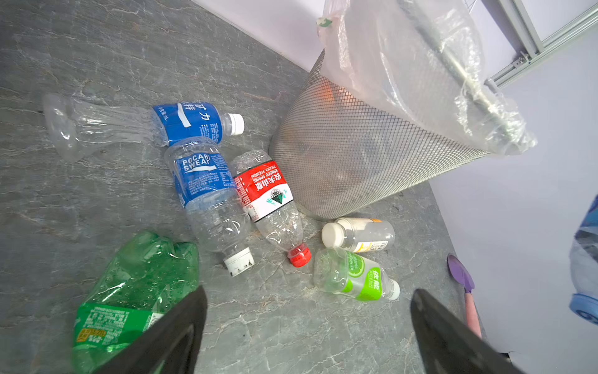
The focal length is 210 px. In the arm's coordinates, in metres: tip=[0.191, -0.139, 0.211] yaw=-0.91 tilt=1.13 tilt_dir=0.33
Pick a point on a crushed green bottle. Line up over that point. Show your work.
Crushed green bottle: at (150, 275)
Going straight down, the gripper lands at: (197, 318)
Error right in the picture ~ -0.057 m
Error up in the picture ~ 0.033 m
Picture right, in the arm's axes = (cos(yaw), sin(yaw)) = (cos(-0.91), sin(-0.91)) = (0.614, -0.790)
Picture up, in the arm's axes = (-sin(yaw), cos(yaw)) = (0.790, 0.614)
Move = error right * picture right + error up * picture up = -0.057 * (0.614, -0.790) + 0.033 * (0.790, 0.614) = (-0.009, 0.065) m
Goal = tip + move = (0.191, -0.139) + (-0.009, 0.065) = (0.182, -0.074) m
Distance to move = sqrt((-0.009)**2 + 0.065**2) = 0.066 m
Lined up to begin with (within 0.02 m)? 0.066 >= 0.02, so no
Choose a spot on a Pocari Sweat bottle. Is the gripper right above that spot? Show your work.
Pocari Sweat bottle: at (204, 183)
Going straight down, the gripper lands at: (197, 318)
Error right in the picture ~ -0.035 m (measured in the arm's xy plane; from this camera angle, the point appears right of the landing spot)
Error up in the picture ~ 0.123 m
Picture right, in the arm's axes = (cos(yaw), sin(yaw)) = (cos(-0.91), sin(-0.91)) = (0.614, -0.790)
Picture up, in the arm's axes = (-sin(yaw), cos(yaw)) = (0.790, 0.614)
Move = error right * picture right + error up * picture up = -0.035 * (0.614, -0.790) + 0.123 * (0.790, 0.614) = (0.076, 0.103) m
Goal = tip + move = (0.191, -0.139) + (0.076, 0.103) = (0.267, -0.036) m
Distance to move = sqrt(0.076**2 + 0.103**2) = 0.128 m
Lined up (within 0.02 m)? 0.128 >= 0.02, so no
